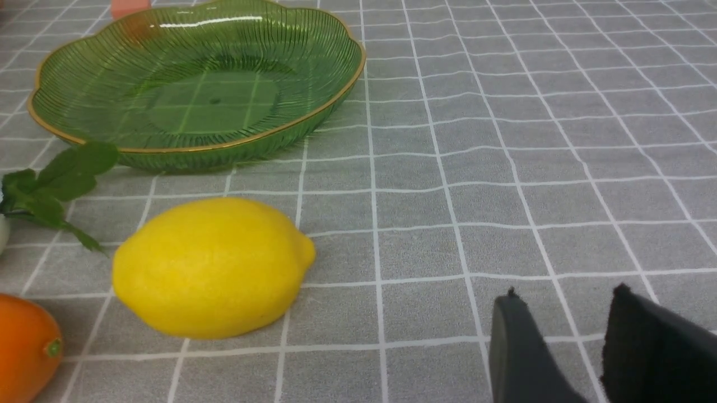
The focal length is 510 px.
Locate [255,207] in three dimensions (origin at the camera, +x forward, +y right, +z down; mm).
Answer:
(240, -54, -1)

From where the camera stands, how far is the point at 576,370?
232 millimetres

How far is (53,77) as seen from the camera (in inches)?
15.09

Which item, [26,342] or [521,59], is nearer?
[26,342]

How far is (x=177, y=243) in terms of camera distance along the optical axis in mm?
219

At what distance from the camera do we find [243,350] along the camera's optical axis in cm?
24.3

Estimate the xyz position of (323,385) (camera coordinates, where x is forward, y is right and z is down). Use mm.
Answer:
(229, -21, 78)

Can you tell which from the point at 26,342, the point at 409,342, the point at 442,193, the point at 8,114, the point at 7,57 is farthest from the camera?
the point at 7,57

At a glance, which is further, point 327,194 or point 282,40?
point 282,40

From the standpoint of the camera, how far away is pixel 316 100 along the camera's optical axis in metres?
0.407

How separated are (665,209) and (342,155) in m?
0.208

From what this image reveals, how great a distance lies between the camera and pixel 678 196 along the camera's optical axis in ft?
1.041

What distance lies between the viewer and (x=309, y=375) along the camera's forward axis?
232mm

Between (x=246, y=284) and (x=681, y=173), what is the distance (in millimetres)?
286

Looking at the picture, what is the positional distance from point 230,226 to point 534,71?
0.322 metres

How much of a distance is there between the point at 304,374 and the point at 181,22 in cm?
36.4

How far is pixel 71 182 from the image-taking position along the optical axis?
305 millimetres

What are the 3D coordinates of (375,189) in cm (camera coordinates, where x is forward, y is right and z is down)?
(32.9, 0.4, -1.4)

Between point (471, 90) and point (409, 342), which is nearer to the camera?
point (409, 342)

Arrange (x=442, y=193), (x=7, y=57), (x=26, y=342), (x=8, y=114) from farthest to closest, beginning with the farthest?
1. (x=7, y=57)
2. (x=8, y=114)
3. (x=442, y=193)
4. (x=26, y=342)

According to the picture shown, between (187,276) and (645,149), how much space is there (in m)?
0.309

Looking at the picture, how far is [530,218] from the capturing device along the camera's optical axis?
12.03 inches

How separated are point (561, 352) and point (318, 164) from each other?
7.67 inches
